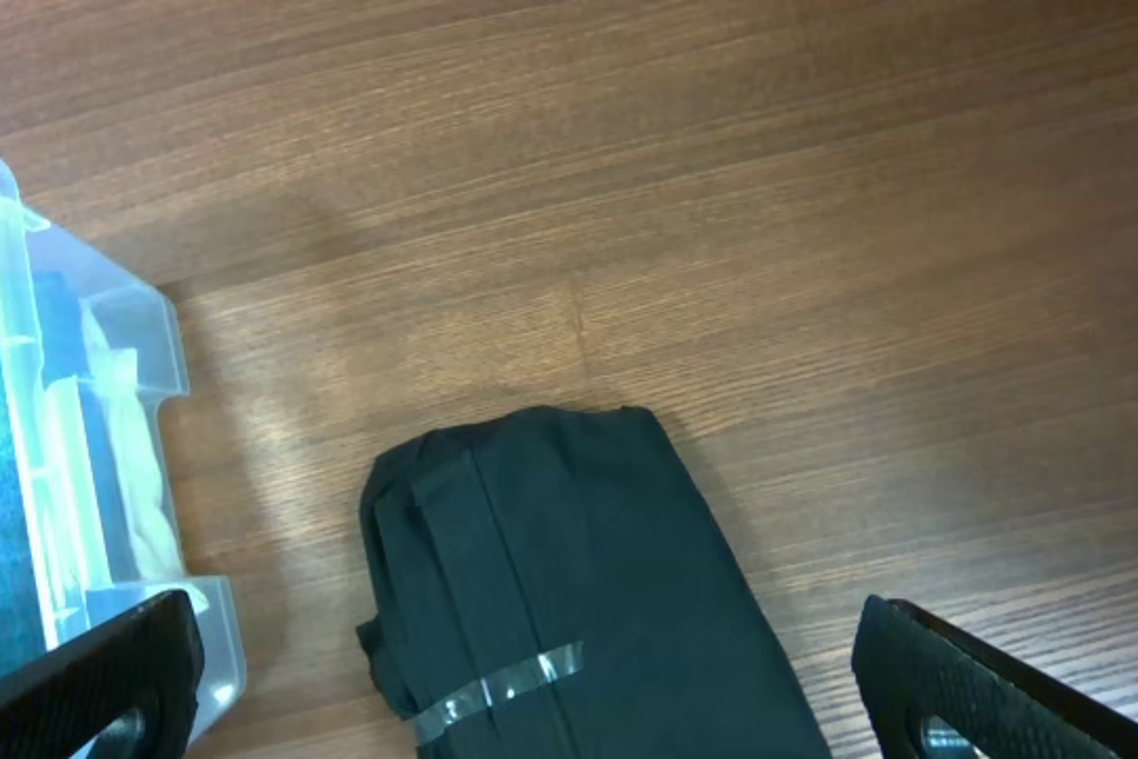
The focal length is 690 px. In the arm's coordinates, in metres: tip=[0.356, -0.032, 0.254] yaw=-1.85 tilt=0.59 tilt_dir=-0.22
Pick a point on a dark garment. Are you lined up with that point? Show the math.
Dark garment: pixel (546, 547)
Going straight down, the gripper lands at: (563, 530)
Offset right in the picture ≈ -0.007 m
Offset up in the picture ≈ -0.008 m
Picture right, in the arm's axes = (cos(yaw), sin(yaw)) = (cos(-1.85), sin(-1.85)) = (-0.276, -0.961)
Picture up, in the arm's axes = (-sin(yaw), cos(yaw)) = (0.961, -0.276)
Move = offset right × picture right + offset up × picture up = -0.007 × (-0.276, -0.961) + (-0.008) × (0.961, -0.276) = (-0.006, 0.009) m
New position = tip + move = (0.356, -0.032) + (-0.006, 0.009) = (0.350, -0.023) m
Length of the move = √((-0.006)² + 0.009²) = 0.011 m
Lined up (within 0.02 m)? 0.011 < 0.02, so yes
